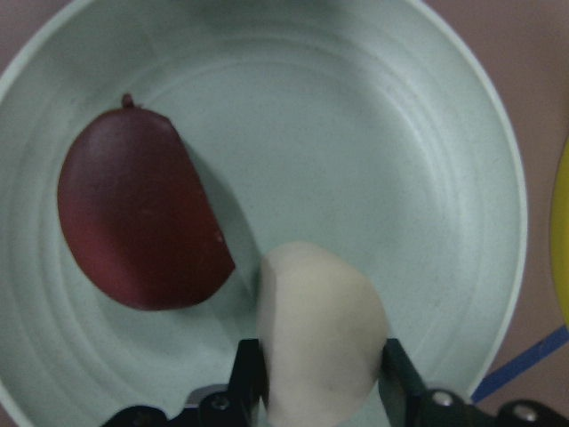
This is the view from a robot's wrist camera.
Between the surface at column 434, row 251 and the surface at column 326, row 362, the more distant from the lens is the surface at column 434, row 251.
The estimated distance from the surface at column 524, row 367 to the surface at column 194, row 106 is 200 millimeters.
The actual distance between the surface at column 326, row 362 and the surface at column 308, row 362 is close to 6 millimeters.
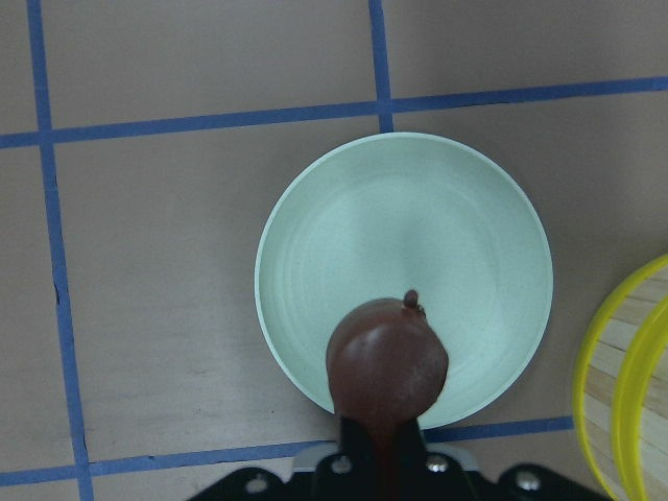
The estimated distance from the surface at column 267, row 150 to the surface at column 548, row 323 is 236 millimeters.
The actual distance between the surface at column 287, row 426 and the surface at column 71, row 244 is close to 201 millimeters.
